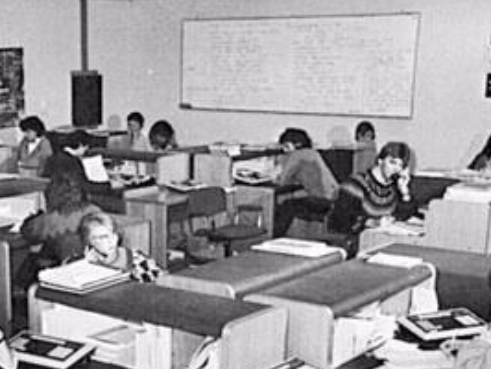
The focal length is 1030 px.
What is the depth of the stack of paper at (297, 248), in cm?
449.6
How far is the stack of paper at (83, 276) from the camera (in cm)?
395.3
